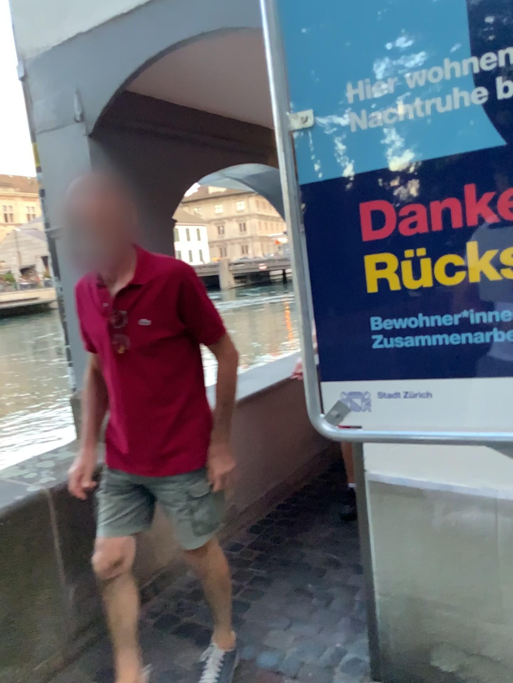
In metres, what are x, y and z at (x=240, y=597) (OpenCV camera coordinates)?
(-0.06, 1.12, 2.38)

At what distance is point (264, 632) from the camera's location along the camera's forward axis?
215cm

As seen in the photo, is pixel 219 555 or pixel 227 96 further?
pixel 227 96

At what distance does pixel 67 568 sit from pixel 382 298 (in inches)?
66.1

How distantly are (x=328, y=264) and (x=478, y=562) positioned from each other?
106 centimetres

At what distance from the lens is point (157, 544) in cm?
257

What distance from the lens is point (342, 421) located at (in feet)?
3.68

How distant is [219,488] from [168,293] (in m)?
0.63

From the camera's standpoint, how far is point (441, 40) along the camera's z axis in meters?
0.95

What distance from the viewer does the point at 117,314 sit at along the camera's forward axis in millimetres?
1705

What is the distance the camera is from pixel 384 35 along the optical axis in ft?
3.23

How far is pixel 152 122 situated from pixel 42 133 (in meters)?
0.48

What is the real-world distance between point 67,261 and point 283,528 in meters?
1.76

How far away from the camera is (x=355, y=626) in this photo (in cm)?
213

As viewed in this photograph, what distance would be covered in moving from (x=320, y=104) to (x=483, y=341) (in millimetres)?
527

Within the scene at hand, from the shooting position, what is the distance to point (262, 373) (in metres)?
3.52

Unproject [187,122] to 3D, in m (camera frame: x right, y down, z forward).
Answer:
(-0.33, -1.02, 2.73)

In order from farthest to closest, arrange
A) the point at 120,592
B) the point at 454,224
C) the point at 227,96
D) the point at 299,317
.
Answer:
the point at 227,96 → the point at 120,592 → the point at 299,317 → the point at 454,224

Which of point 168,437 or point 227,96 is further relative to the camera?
point 227,96

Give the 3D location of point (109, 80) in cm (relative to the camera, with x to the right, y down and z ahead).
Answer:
(-57, -100, 222)

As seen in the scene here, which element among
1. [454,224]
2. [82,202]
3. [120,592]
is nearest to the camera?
[454,224]

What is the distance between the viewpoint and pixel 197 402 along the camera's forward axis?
5.64 ft

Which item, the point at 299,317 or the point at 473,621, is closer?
the point at 299,317
